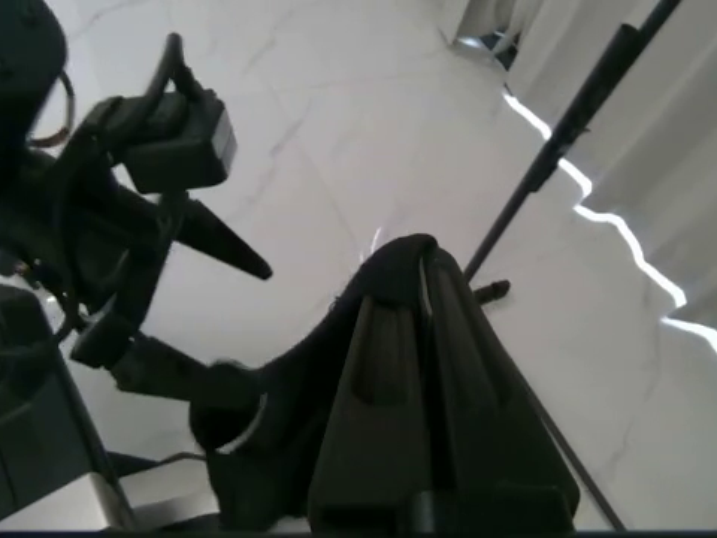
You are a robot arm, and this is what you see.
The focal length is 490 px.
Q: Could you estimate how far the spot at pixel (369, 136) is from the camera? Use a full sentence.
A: The estimated depth of the spot at pixel (369, 136) from the camera is 1.47m.
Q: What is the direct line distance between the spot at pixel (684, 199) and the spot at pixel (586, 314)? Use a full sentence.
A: The vector from the spot at pixel (684, 199) to the spot at pixel (586, 314) has a length of 0.42m.
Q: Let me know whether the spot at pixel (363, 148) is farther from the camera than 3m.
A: No.
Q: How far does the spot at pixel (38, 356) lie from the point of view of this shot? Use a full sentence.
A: The picture puts the spot at pixel (38, 356) at a depth of 0.45m.
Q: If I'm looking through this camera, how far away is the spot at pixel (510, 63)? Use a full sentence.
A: As far as I can tell, the spot at pixel (510, 63) is 1.75m from the camera.
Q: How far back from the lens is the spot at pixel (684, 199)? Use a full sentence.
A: From the viewpoint of this photo, the spot at pixel (684, 199) is 1.29m away.
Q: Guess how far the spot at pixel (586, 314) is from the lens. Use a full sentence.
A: The distance between the camera and the spot at pixel (586, 314) comes out to 1.28m.
